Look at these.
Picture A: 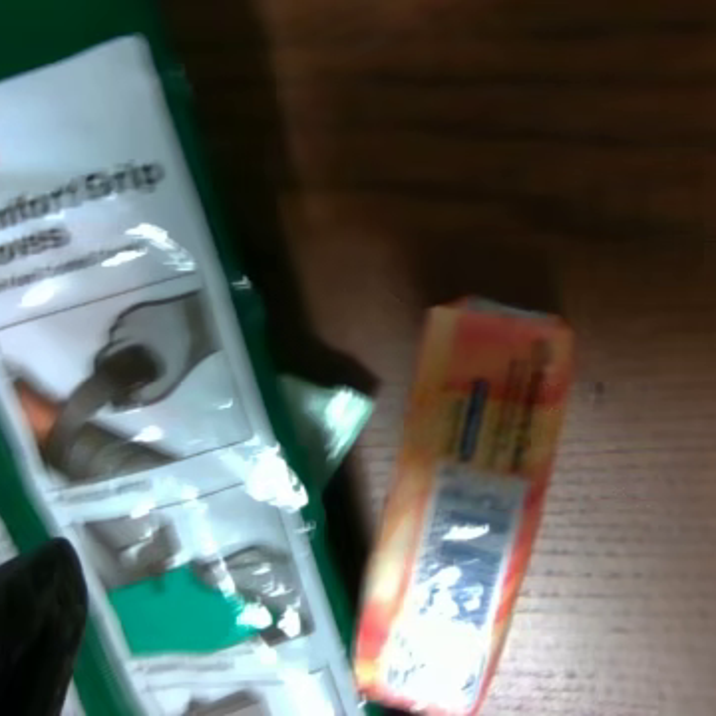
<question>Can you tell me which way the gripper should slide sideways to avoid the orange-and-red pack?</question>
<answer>Left.</answer>
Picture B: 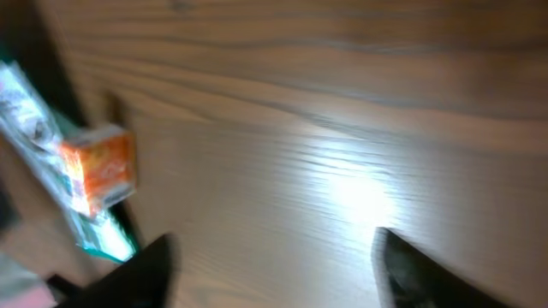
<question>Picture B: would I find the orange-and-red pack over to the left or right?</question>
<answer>Left.</answer>
